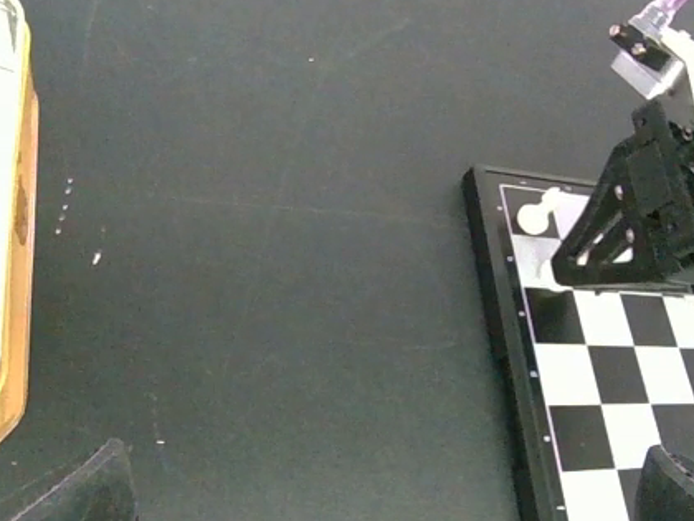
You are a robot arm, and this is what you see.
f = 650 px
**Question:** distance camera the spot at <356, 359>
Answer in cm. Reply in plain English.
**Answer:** The z-distance from the camera to the spot at <356, 359> is 30.6 cm.

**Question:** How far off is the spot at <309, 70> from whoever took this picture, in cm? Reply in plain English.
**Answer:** The distance between the lens and the spot at <309, 70> is 38.1 cm.

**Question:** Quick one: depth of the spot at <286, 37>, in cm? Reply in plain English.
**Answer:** The camera depth at the spot at <286, 37> is 38.8 cm.

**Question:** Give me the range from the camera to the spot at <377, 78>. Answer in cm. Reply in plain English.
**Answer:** From where the picture was taken, the spot at <377, 78> is about 39.5 cm away.

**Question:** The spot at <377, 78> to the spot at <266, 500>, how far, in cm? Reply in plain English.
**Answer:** The 3D distance between the spot at <377, 78> and the spot at <266, 500> comes to 25.1 cm.

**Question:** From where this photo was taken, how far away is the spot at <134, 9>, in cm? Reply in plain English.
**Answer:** The spot at <134, 9> is at a depth of 36.2 cm.

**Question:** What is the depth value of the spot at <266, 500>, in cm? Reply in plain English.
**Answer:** The image puts the spot at <266, 500> at a depth of 26.6 cm.

